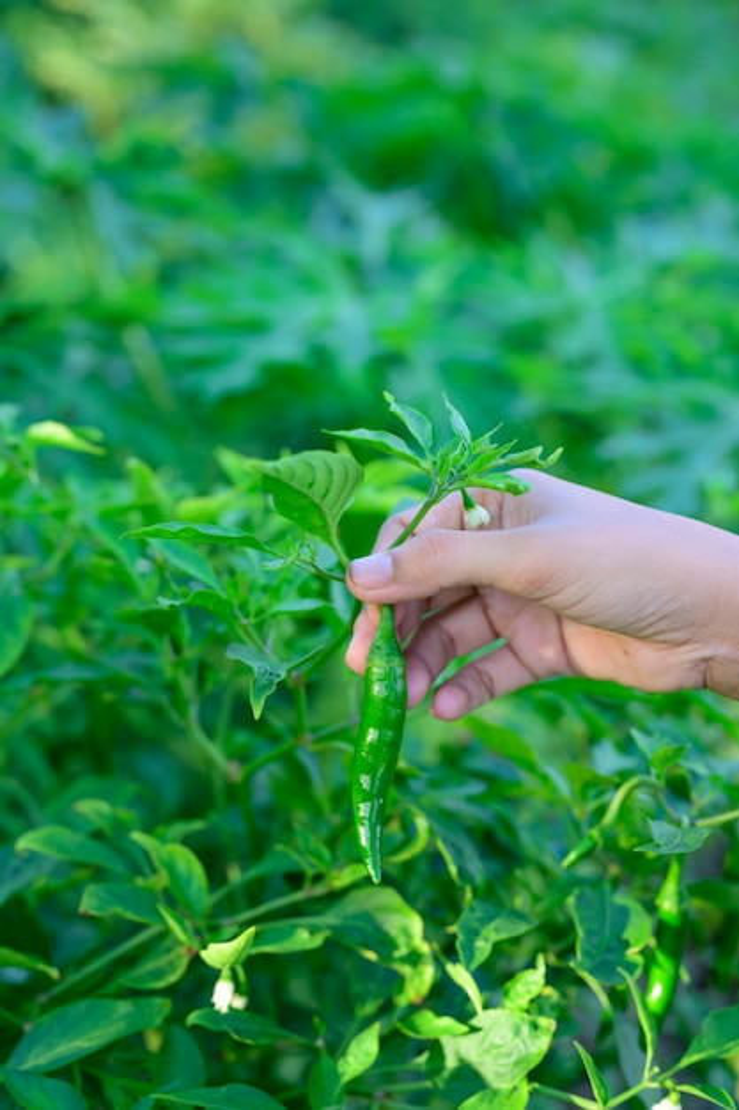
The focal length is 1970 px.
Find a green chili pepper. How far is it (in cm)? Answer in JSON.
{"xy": [380, 740], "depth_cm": 66.6}
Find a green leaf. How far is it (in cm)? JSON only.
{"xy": [199, 534], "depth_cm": 64.9}
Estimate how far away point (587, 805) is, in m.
0.754
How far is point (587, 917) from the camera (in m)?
0.702
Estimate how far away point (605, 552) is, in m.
0.690
